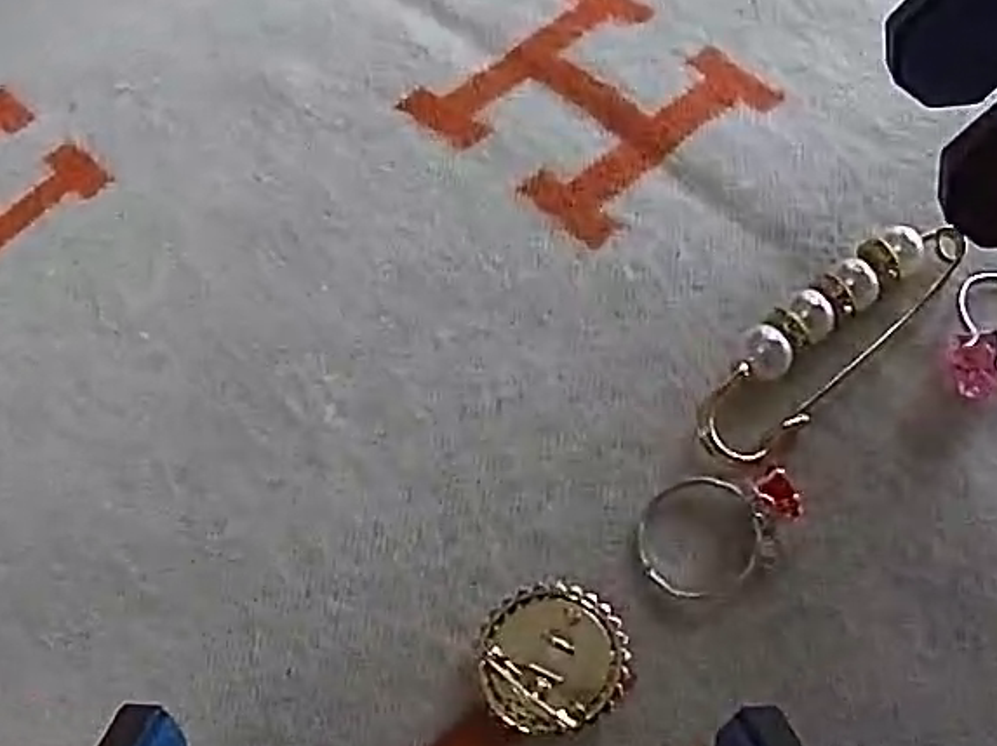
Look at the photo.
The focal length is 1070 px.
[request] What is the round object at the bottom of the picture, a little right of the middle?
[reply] It is a round gold brooch with a scalloped edge, lying with its back facing up.
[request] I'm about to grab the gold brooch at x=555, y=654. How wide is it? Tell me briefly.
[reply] roughly 1.9 centimeters
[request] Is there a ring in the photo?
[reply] Yes, there is.
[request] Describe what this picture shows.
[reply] Several pieces of jewelry, including a pin with pearl-like beads, a ring with a red stone and a round gold piece, lie on pale fabric with orange lettering, with dark gripper tips at the edges.
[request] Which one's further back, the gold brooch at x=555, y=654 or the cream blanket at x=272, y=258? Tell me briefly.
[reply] The cream blanket, I'd say.
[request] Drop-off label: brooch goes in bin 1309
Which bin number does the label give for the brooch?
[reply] Bin 1309
